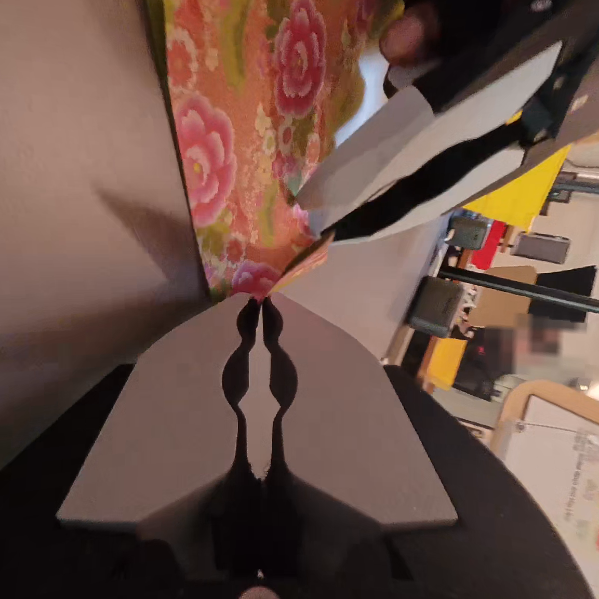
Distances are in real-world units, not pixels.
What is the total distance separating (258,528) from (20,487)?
18.6 cm

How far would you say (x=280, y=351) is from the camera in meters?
0.100

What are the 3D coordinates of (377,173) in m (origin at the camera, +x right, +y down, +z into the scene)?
(0.026, -0.044, 0.154)

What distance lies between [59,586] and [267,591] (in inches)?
1.10

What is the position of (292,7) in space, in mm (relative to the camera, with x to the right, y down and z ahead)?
(-3, -85, 128)

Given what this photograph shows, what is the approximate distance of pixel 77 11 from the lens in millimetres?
72

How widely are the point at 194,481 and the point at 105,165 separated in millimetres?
65

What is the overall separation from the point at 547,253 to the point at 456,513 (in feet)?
11.157

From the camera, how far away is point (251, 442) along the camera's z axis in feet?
0.682

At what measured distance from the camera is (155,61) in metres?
0.091

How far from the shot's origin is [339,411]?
0.274ft

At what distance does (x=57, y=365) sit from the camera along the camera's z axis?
87 millimetres

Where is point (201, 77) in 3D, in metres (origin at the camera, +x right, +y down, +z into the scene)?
(-0.024, -0.053, 0.102)

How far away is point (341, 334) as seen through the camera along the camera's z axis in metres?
0.108

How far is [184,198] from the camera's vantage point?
11.1cm

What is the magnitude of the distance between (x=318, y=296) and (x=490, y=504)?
17.3 centimetres

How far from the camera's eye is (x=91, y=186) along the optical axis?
0.275 ft
